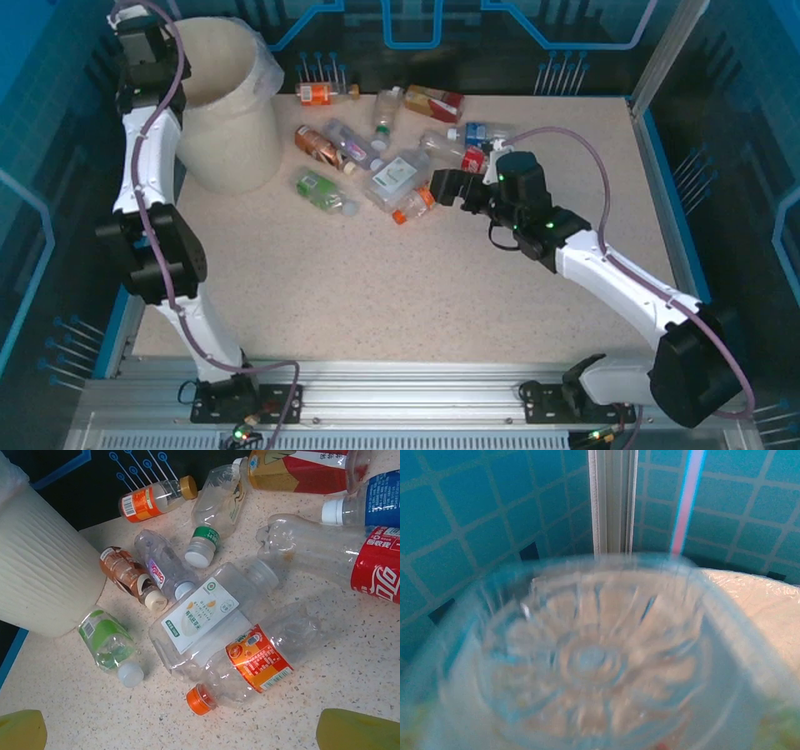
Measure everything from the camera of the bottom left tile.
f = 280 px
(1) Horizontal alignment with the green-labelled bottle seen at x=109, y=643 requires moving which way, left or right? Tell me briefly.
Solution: The green-labelled bottle seen at x=109, y=643? left.
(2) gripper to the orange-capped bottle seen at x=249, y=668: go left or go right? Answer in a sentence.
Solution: For the orange-capped bottle seen at x=249, y=668, it's right.
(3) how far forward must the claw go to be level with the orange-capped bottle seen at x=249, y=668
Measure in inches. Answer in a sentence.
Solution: I'd say 5.8 inches.
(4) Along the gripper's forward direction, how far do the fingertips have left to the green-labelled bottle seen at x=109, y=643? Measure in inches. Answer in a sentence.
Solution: The green-labelled bottle seen at x=109, y=643 is 10.2 inches ahead.
